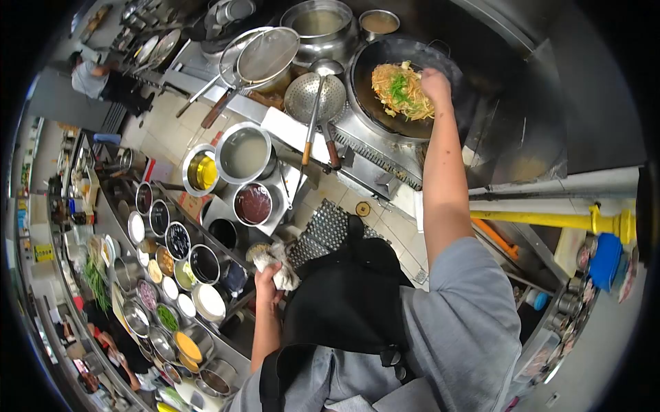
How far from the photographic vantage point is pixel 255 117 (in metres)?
0.729

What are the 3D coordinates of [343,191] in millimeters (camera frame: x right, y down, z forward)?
(93, -155, 1467)

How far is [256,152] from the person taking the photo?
0.944 metres

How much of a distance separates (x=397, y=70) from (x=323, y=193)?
999 millimetres

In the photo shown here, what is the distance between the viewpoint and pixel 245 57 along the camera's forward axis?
56.3 cm

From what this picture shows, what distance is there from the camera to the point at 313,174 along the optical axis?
1.479 metres

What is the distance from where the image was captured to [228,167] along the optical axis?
0.918 metres

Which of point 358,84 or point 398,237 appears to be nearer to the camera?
point 358,84

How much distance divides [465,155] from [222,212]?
4.513 ft

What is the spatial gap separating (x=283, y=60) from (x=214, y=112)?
27.9cm

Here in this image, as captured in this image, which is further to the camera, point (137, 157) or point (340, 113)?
point (137, 157)

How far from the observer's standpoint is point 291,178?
3.282 feet

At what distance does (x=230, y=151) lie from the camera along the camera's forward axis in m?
0.897

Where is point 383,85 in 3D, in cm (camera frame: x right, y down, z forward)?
(19.4, -47.1, 65.1)

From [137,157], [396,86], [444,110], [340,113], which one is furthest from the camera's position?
[137,157]

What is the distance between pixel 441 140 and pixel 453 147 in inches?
1.23

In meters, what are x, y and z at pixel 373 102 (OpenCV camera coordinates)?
(0.151, -0.394, 0.664)

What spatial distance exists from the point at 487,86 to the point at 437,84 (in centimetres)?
57.0

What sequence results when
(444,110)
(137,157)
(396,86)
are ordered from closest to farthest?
(444,110) → (396,86) → (137,157)

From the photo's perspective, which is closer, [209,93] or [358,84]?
[358,84]

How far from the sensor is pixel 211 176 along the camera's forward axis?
957 mm

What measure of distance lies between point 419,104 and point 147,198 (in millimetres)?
1275

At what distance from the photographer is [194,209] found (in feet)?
5.153
